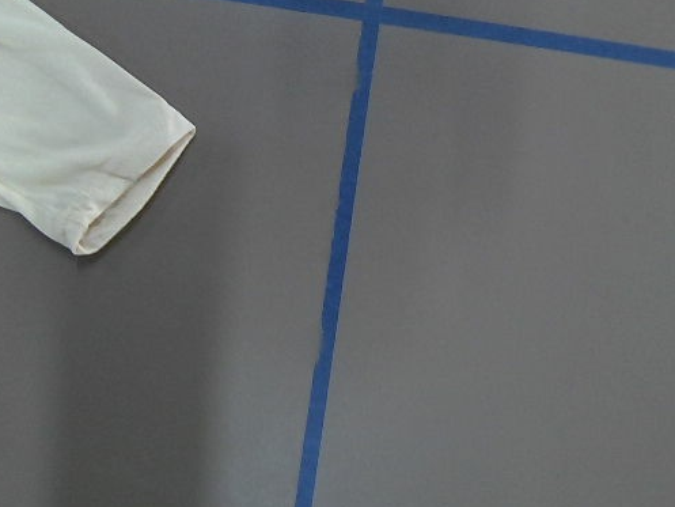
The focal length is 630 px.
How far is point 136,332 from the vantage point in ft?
1.181

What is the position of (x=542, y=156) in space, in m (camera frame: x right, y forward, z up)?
(0.120, 0.370, 0.057)

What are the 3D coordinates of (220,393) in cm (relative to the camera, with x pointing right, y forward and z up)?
(-6.8, 36.3, -8.1)

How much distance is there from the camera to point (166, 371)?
0.361 metres

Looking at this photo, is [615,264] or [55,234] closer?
[55,234]

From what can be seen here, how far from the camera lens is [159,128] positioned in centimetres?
35.3

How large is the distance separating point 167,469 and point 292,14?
0.893 feet

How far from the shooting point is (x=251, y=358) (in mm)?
364

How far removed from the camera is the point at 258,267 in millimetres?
363

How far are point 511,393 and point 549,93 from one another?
0.178 meters

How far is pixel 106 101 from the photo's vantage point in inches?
13.90

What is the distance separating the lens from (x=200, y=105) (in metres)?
0.360

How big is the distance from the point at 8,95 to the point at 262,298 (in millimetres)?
184

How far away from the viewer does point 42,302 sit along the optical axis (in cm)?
35.7

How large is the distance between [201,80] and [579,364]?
27.6cm

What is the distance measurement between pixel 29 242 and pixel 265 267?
0.444 ft

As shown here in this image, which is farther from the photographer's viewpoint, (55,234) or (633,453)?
(633,453)

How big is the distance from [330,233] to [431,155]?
0.074m

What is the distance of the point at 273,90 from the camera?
36.1cm

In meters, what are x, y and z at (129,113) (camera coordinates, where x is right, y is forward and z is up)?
(-0.117, 0.353, 0.079)
